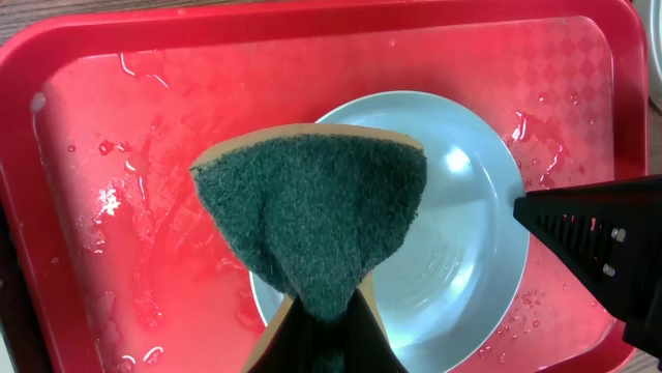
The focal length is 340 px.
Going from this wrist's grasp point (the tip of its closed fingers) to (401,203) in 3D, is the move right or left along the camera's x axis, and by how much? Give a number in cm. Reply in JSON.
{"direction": "right", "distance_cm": 1.7}

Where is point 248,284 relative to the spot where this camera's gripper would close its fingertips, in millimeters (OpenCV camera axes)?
(-49, 25, 108)

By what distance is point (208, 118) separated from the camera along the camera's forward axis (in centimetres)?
18.7

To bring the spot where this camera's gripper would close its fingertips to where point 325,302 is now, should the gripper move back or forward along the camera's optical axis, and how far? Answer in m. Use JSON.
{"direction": "back", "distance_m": 0.019}

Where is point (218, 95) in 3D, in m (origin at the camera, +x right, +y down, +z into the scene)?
(-0.063, -0.051, 0.187)

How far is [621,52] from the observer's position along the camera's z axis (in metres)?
0.251

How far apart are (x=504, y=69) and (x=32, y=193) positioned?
28.9cm

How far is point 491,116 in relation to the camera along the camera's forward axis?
0.765ft

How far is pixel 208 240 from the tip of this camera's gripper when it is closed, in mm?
122

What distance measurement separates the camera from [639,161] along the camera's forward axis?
260 millimetres

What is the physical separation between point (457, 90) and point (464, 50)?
0.089ft

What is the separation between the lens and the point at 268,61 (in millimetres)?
192

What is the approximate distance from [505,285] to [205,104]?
8.95 inches

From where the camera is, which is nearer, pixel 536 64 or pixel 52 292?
pixel 52 292

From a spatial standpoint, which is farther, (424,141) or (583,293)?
(583,293)

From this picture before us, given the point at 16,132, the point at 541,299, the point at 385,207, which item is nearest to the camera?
the point at 385,207

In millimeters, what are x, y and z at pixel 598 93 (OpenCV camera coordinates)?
(206, -72, 256)

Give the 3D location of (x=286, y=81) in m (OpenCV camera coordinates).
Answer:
(-0.027, -0.062, 0.196)

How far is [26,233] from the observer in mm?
161

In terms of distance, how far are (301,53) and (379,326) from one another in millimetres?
167

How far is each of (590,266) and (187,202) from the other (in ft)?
0.740

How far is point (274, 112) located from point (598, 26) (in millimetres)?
252

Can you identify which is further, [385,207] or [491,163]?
[491,163]

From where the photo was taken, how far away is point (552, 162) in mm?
251

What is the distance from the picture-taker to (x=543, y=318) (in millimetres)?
265

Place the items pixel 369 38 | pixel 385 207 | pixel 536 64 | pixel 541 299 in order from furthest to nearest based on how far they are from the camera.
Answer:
pixel 541 299 > pixel 536 64 > pixel 369 38 > pixel 385 207

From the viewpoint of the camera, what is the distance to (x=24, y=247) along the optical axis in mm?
160
